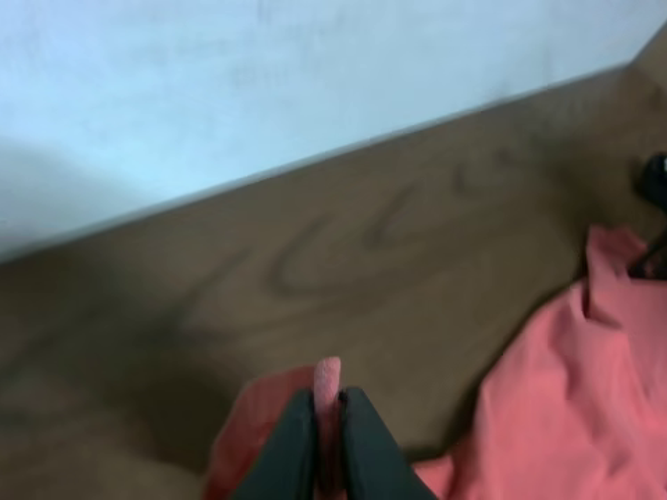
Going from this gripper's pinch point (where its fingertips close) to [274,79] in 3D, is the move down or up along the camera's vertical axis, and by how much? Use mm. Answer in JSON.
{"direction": "up", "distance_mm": 157}

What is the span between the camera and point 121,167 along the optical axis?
0.31 metres

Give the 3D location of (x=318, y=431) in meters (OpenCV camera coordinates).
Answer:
(-0.003, 0.033, 0.082)

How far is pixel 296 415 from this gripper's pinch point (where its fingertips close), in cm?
1.9

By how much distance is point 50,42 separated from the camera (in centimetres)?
22.1

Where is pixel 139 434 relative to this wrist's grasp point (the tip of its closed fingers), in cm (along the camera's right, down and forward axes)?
(-12.0, 8.2, 18.5)

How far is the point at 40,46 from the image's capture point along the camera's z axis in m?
0.22

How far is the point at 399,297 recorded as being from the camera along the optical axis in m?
0.39

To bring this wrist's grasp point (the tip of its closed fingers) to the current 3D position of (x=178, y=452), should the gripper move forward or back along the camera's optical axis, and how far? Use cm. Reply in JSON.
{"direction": "forward", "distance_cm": 18.6}

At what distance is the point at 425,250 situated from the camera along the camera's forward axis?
1.422 feet

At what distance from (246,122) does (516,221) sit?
311mm

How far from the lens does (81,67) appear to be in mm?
239

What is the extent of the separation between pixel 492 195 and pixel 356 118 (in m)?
0.18

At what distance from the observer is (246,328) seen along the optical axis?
0.34 meters

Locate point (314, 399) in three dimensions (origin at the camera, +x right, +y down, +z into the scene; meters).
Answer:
(-0.004, 0.029, 0.087)

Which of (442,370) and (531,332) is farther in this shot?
(531,332)

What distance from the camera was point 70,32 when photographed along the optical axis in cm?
22.3

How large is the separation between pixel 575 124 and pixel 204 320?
59.1cm

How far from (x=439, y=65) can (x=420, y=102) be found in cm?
4.4

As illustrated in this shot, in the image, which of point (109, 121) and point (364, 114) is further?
point (364, 114)

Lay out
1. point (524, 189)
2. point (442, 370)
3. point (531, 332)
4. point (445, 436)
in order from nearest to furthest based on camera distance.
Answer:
point (445, 436)
point (442, 370)
point (531, 332)
point (524, 189)

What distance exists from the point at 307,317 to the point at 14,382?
0.20 metres

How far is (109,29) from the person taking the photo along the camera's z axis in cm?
23.2

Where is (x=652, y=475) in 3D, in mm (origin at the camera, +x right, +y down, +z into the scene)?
(255, 181, 360)

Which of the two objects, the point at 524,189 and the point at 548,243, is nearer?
the point at 548,243

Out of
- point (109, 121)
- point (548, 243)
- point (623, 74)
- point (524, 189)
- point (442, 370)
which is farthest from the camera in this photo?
point (623, 74)

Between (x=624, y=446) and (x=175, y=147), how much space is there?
1.402 ft
